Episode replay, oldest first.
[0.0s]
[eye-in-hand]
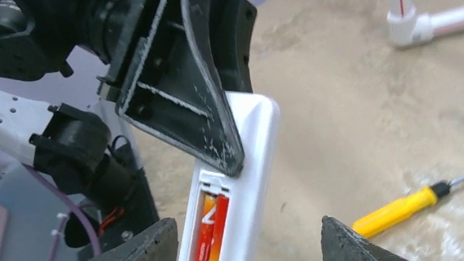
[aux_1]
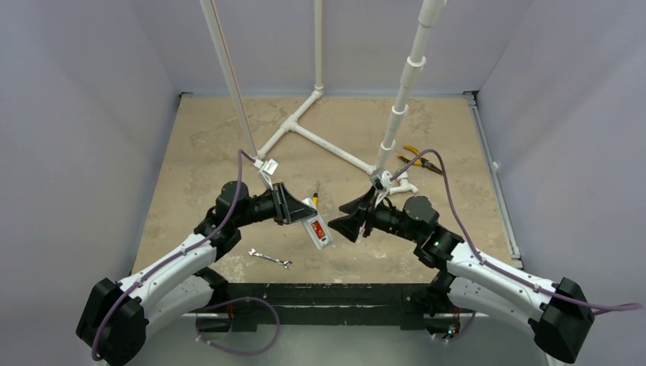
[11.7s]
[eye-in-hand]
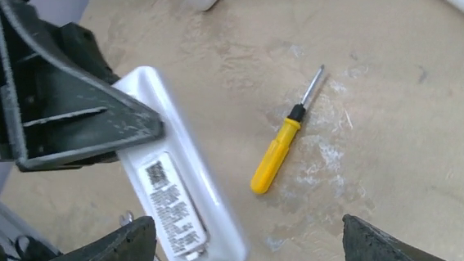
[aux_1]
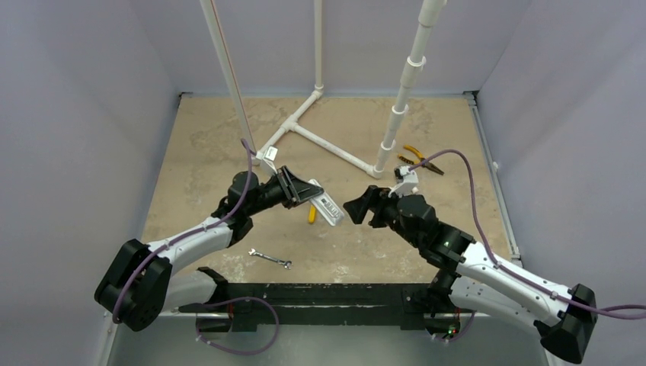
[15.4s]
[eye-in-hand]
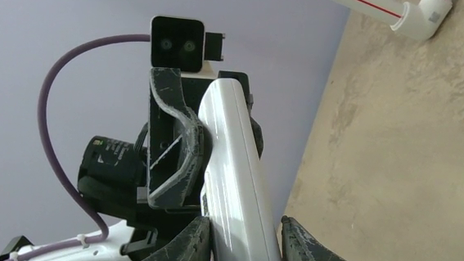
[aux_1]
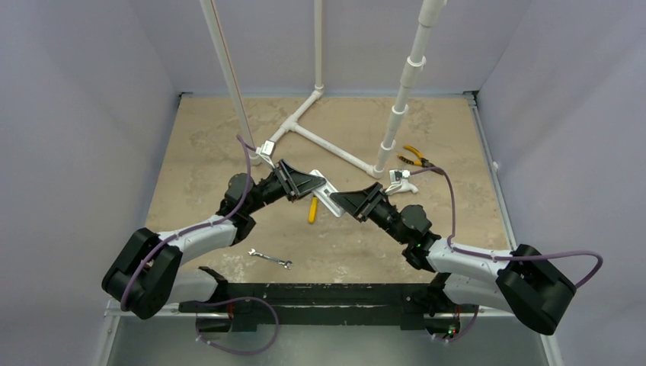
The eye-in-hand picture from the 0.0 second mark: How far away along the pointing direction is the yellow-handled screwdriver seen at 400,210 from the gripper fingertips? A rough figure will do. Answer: 110 mm
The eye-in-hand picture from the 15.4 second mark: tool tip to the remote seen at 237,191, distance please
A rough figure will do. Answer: 19 mm
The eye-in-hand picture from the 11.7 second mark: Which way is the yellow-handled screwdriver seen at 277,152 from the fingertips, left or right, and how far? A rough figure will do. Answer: 27 mm right
